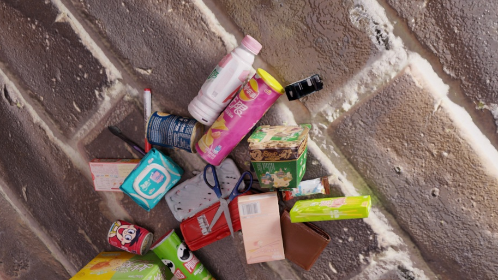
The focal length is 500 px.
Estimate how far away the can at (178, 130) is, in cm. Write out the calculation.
Opposite edges: (146, 123), (202, 135)
Physical size: about 12.6 cm
Apparent size = sqrt((202 - 146)^2 + (135 - 123)^2) = 57 px
Distance = focal length * physical size / apparent size = 500 * 12.6 / 57 = 110.5 cm
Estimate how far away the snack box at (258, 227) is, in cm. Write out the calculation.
Opposite edges: (256, 194), (266, 262)
Physical size: about 14.7 cm
Apparent size = sqrt((266 - 256)^2 + (262 - 194)^2) = 69 px
Distance = focal length * physical size / apparent size = 500 * 14.7 / 69 = 106.5 cm
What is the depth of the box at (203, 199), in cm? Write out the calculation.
Opposite edges: (171, 211), (251, 174)
Physical size: about 20.1 cm
Apparent size = sqrt((251 - 171)^2 + (211 - 174)^2) = 88 px
Distance = focal length * physical size / apparent size = 500 * 20.1 / 88 = 114.2 cm
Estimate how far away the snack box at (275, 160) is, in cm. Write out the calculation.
Opposite edges: (279, 125), (279, 188)
Physical size: about 13.0 cm
Apparent size = 188 - 125 = 63 px
Distance = focal length * physical size / apparent size = 500 * 13.0 / 63 = 103.2 cm
